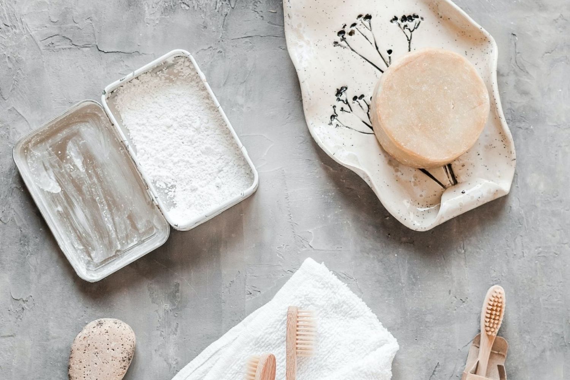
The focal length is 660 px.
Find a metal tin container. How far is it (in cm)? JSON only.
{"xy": [103, 183], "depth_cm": 36.9}
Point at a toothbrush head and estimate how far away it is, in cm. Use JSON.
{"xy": [493, 310], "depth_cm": 37.1}
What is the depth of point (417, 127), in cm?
34.9
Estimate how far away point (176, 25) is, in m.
0.38
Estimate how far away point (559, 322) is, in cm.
37.9
